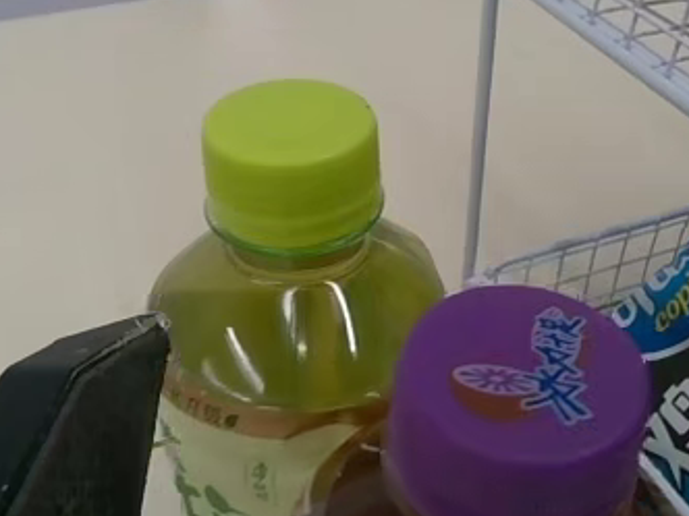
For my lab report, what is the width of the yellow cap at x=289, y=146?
For the yellow cap at x=289, y=146, the width is 2.8 centimetres.

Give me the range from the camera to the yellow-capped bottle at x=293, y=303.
Along the camera's viewing axis, the yellow-capped bottle at x=293, y=303 is 14.1 centimetres out.

